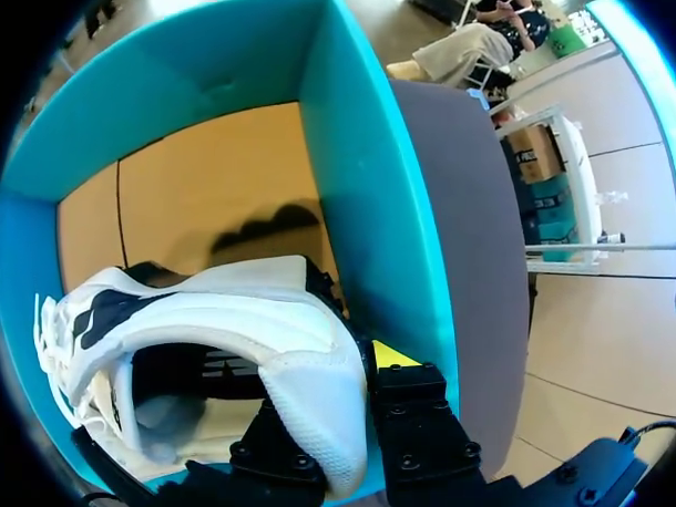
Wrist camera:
(1) How far away from the viewer does point column 532, row 373 sit? (in m) Number only.
Solution: 1.157
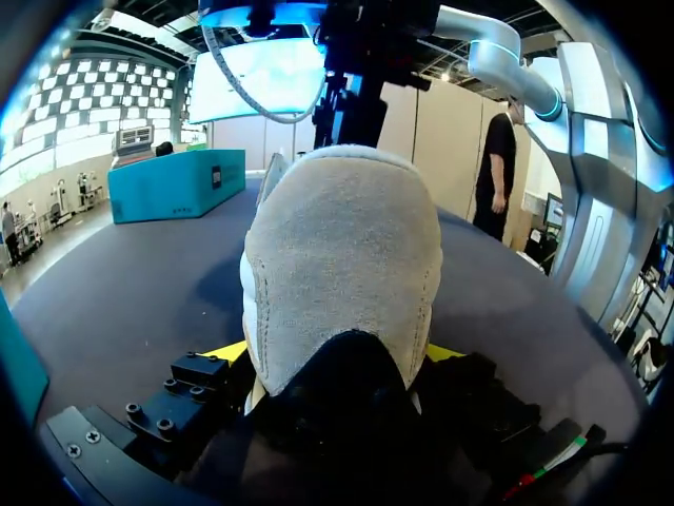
(2) How far away from the viewer does point column 266, row 148 sit? (in m) Number only.
Solution: 2.131
